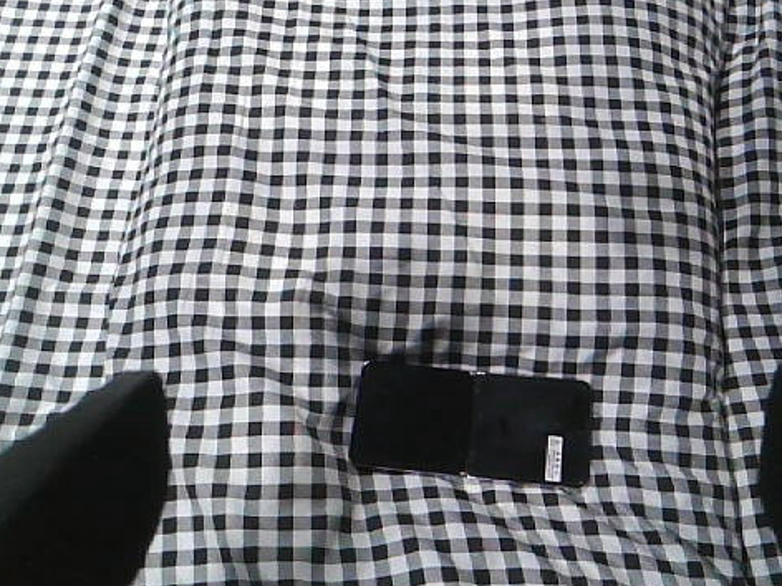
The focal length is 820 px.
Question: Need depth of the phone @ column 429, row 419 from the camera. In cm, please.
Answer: 58.4 centimeters

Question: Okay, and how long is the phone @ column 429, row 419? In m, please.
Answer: 0.168 meters

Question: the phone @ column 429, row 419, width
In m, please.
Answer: 0.072 meters

